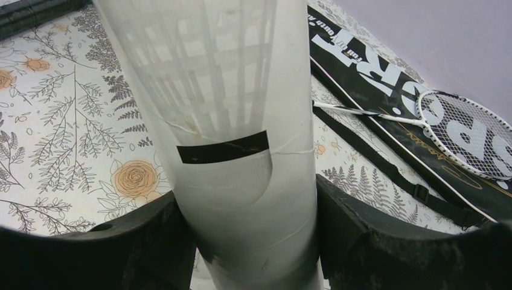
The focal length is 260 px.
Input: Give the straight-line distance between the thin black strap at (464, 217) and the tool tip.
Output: 35.2cm.
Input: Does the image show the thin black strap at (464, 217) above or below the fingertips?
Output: Below.
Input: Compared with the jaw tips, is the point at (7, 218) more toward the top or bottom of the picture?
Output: Bottom.
